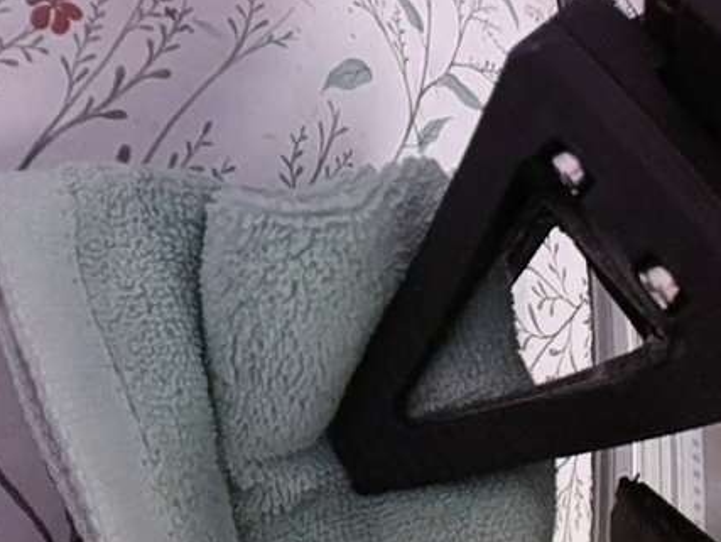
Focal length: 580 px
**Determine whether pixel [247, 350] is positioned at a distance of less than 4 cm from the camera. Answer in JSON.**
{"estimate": false}

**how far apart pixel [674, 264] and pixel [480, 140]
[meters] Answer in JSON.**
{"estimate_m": 0.034}

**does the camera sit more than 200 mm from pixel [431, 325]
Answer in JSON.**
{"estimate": false}

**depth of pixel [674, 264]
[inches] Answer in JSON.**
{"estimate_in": 2.7}

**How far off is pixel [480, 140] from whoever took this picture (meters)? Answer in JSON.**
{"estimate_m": 0.085}

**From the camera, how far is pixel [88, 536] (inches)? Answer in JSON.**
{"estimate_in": 2.9}

